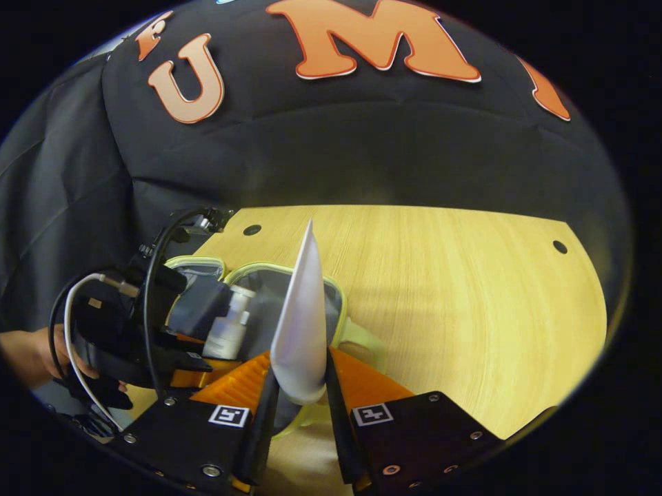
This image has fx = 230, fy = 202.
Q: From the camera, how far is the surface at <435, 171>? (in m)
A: about 0.430 m
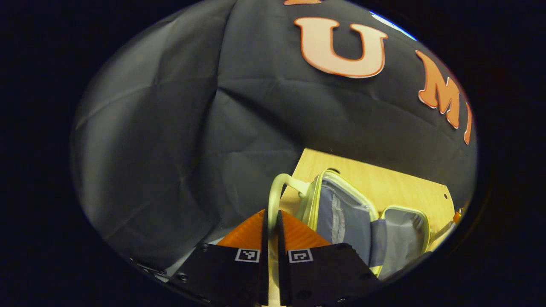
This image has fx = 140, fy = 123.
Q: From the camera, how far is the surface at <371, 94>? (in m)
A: about 0.352 m
